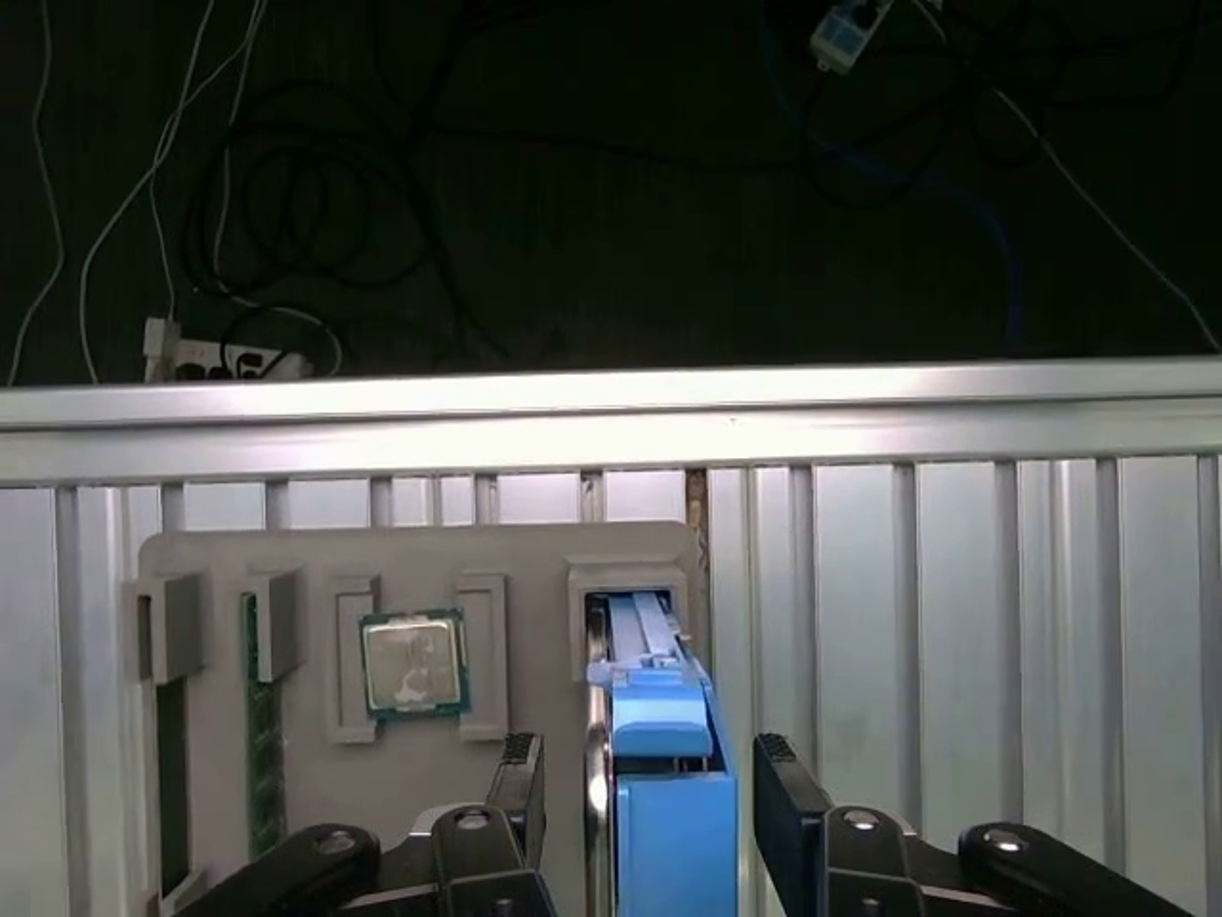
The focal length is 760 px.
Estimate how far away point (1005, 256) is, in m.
1.13
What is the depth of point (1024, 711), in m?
0.29
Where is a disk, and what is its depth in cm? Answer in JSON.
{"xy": [669, 824], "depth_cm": 12.8}
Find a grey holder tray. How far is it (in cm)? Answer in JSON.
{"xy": [518, 562], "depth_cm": 27.9}
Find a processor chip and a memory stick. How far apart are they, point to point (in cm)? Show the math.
Processor chip: pixel (415, 665), depth: about 26.6 cm
Memory stick: pixel (260, 709), depth: about 25.9 cm
Difference across the image: about 5.4 cm
Depth difference = 26.6 - 25.9 = 0.7 cm
Distance = sqrt(difference across the image^2 + depth difference^2) = sqrt(5.4^2 + 0.7^2) = 5.4 cm
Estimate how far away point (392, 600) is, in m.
0.28
